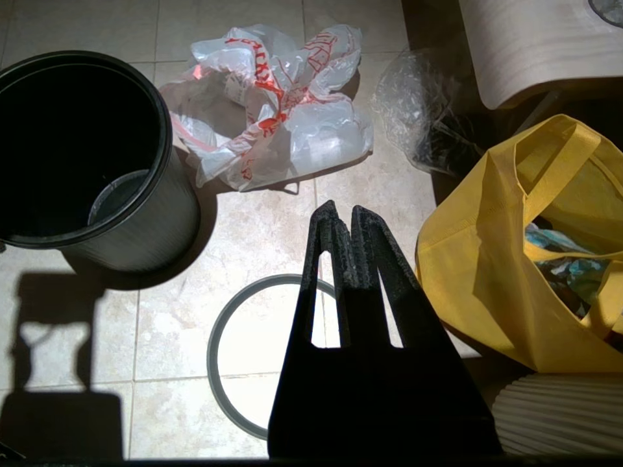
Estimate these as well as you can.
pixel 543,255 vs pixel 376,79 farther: pixel 376,79
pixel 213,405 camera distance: 64 centimeters
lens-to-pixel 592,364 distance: 40 centimeters
